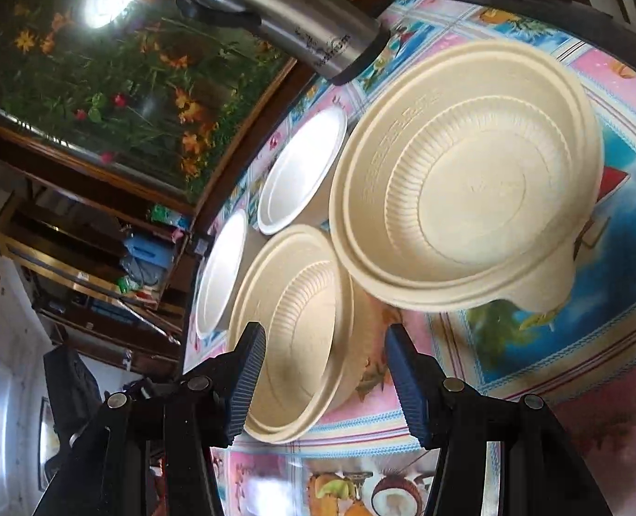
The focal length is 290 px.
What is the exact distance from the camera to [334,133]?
0.25m

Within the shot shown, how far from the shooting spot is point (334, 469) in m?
0.15

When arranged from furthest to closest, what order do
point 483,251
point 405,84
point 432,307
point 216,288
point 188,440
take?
point 216,288
point 405,84
point 483,251
point 432,307
point 188,440

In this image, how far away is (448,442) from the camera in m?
0.05

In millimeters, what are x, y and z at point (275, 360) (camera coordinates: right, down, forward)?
(-36, 85, 226)

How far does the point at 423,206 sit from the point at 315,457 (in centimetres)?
18.4

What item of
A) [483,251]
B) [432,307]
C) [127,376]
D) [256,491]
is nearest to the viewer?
[432,307]

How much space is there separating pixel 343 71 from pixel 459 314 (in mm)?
347

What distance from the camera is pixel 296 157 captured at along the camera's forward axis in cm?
29.2

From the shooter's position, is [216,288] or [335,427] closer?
[335,427]

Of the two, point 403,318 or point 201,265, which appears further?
point 201,265

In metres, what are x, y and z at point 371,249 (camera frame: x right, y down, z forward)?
(0.027, -0.005, 0.144)

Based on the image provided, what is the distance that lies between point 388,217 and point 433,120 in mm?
71

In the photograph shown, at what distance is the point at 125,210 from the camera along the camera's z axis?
1.45 metres

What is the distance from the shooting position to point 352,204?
0.16 meters

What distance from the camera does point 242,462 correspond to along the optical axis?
0.771 ft

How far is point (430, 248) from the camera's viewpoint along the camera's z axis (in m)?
0.15

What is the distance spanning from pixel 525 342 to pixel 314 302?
16.0 cm

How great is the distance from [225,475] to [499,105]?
0.43 m

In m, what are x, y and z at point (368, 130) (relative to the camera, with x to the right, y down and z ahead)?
(0.031, -0.081, 0.167)

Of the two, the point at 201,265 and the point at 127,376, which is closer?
the point at 201,265

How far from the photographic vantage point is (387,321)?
16.3 cm

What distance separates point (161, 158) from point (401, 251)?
1.54 m
